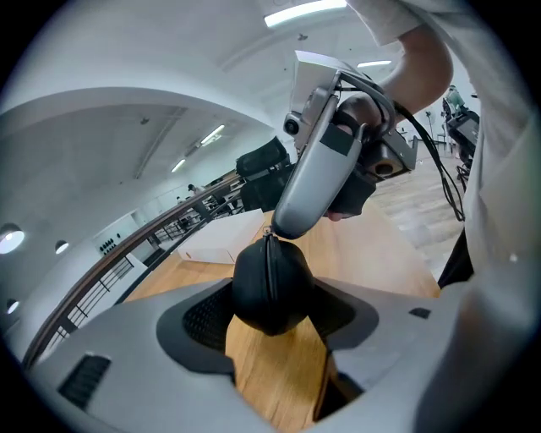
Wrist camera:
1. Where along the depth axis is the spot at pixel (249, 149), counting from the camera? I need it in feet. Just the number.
14.5
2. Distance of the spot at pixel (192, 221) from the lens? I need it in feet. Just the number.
11.9
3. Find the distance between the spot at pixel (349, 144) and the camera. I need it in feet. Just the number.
0.2
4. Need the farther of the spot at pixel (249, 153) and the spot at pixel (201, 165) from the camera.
spot at pixel (201, 165)
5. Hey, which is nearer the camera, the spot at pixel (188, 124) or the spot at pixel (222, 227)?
spot at pixel (222, 227)
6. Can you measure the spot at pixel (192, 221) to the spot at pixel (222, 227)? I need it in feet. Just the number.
12.6
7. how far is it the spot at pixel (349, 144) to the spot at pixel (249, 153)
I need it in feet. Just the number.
2.6
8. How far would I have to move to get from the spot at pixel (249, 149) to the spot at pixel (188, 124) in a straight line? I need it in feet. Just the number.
7.4
